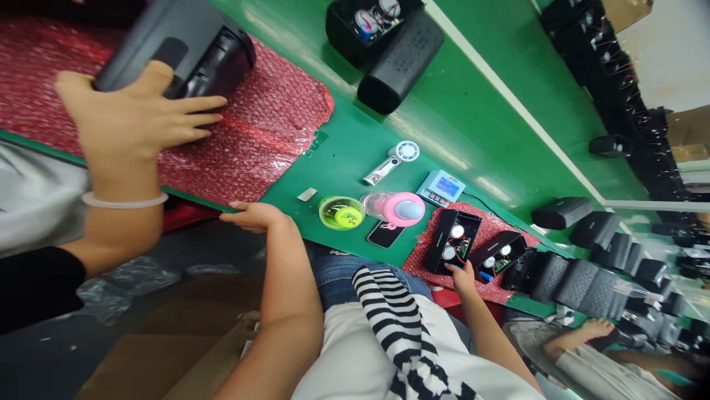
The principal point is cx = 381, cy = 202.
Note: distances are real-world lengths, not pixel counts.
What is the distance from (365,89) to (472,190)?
1.523 ft

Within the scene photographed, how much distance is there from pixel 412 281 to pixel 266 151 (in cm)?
49.5

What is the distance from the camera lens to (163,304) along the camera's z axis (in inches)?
44.13

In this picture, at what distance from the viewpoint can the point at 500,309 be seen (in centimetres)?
133.6

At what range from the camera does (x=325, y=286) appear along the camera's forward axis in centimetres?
33.6

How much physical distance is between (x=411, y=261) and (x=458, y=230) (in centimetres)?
17.6

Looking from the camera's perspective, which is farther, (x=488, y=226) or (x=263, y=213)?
(x=488, y=226)

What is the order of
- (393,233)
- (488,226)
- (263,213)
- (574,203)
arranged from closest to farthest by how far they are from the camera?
(263,213), (393,233), (488,226), (574,203)

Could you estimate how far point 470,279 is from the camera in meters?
0.430

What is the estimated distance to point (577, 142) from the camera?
2.814 ft

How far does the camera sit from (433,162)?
49.0 cm

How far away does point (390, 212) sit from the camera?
0.907 ft

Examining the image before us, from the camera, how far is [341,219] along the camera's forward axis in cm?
20.4

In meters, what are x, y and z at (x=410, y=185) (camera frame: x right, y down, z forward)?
(0.078, -0.062, 0.473)

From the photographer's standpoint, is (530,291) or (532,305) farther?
(532,305)

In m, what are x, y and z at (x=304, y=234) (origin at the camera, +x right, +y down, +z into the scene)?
(-0.171, 0.095, 0.389)

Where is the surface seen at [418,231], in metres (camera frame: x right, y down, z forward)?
(0.102, 0.108, 0.494)

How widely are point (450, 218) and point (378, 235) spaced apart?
201 millimetres

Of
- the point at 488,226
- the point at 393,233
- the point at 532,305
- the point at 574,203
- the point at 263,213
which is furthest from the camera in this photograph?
the point at 532,305

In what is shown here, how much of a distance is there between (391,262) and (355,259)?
0.112 m

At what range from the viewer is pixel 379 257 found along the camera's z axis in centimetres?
45.6

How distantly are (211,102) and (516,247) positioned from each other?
84.7 cm
